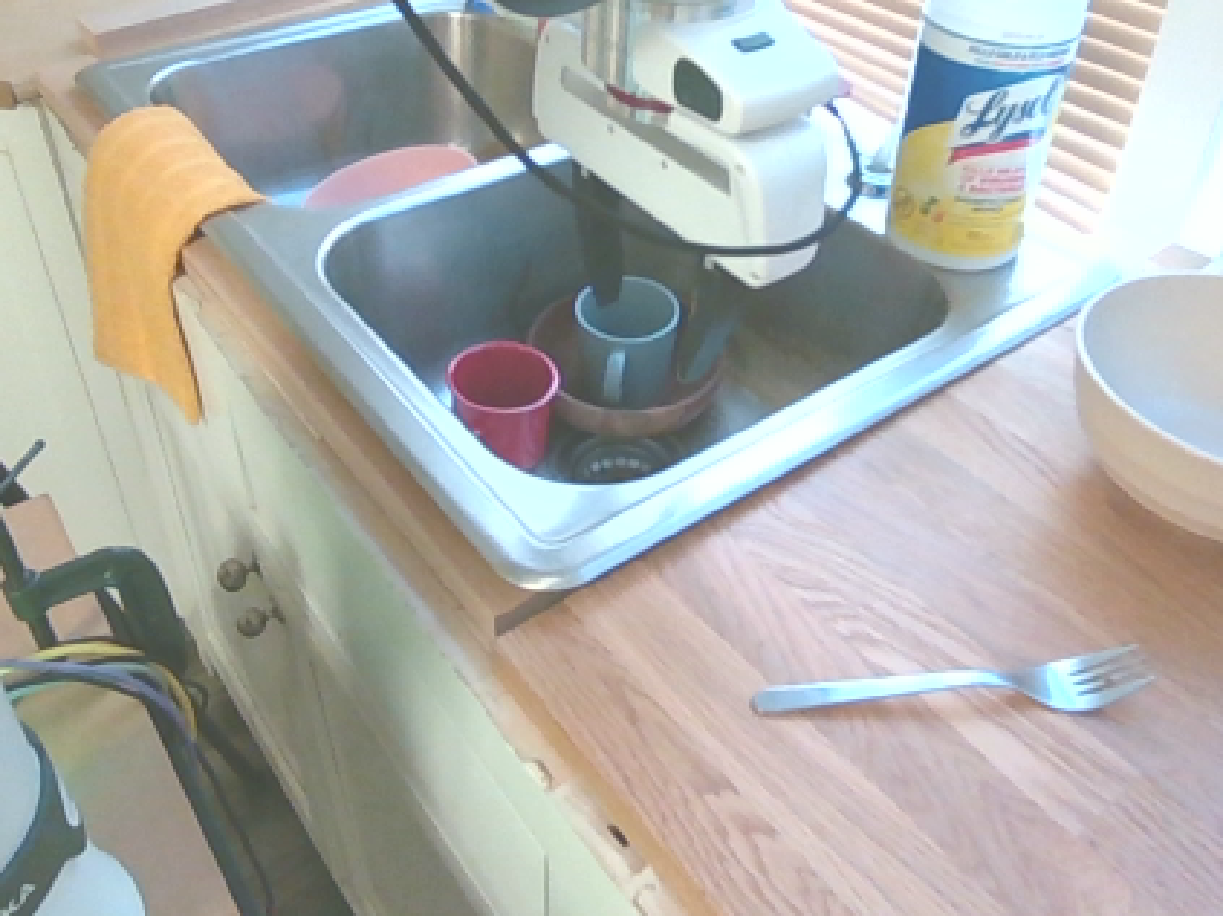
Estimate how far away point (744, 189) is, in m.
0.517
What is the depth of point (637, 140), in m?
0.583
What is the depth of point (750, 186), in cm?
50.9
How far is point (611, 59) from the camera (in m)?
0.533
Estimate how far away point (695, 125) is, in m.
0.522
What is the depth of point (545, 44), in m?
0.626
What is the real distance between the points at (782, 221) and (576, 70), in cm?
15.9
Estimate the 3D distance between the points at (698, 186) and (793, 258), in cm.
5.8
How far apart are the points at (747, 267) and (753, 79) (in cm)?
9.1
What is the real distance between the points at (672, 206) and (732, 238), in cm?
4.6
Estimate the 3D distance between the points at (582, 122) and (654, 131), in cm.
6.2
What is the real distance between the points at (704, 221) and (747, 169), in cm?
5.6
